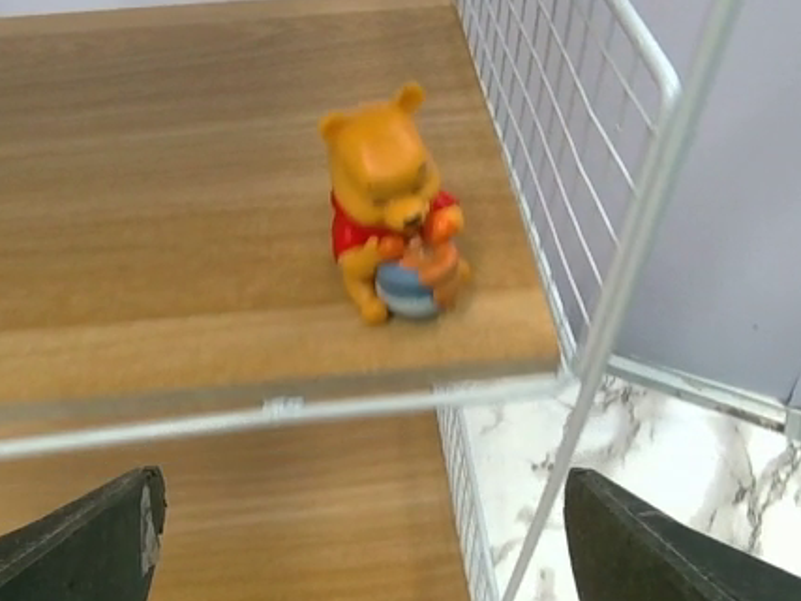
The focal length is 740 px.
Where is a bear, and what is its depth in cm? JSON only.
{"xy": [391, 200], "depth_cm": 15.8}
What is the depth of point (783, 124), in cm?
40.4
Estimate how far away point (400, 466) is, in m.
0.438
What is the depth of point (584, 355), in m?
0.177
